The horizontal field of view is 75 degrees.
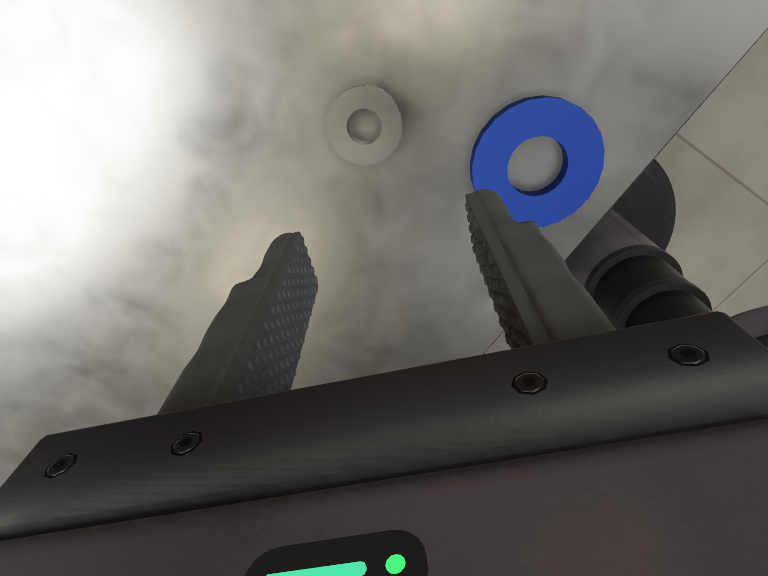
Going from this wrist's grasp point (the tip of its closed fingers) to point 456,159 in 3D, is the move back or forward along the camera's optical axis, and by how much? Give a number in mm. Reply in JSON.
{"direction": "forward", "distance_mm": 205}

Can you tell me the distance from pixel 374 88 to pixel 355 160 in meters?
0.053

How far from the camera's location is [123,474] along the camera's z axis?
0.071 m

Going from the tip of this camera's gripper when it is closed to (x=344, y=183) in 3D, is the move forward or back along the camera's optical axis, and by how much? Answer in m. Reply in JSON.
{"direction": "forward", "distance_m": 0.214}

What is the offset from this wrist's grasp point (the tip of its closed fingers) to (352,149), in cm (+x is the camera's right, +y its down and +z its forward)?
(-2.5, -8.7, 18.9)

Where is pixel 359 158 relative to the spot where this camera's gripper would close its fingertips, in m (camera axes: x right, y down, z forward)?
(-0.020, -0.081, 0.192)

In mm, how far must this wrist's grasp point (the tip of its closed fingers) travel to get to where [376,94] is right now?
210

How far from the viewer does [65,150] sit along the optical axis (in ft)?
1.276

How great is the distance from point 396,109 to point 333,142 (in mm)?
52

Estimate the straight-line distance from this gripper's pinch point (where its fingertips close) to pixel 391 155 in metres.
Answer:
0.221

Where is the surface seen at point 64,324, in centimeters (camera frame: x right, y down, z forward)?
(-29.9, 3.4, 46.4)

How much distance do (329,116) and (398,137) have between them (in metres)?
0.053

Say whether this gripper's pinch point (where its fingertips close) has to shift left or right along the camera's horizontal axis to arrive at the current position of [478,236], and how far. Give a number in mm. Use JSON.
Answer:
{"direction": "right", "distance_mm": 27}

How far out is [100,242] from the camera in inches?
16.74

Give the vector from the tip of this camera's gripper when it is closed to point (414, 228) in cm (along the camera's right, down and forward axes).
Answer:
(2.4, -3.3, 23.2)

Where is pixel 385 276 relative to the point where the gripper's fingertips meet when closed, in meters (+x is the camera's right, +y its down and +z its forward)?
(0.000, 0.007, 0.253)

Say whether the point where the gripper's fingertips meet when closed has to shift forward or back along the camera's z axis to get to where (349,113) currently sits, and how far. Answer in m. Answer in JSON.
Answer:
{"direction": "forward", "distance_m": 0.177}

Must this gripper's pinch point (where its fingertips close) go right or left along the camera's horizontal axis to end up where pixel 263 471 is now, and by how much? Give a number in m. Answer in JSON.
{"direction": "left", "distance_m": 0.017}

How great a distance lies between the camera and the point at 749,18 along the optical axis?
343mm

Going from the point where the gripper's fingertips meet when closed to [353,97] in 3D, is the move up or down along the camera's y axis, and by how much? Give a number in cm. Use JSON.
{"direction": "up", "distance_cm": 12.0}
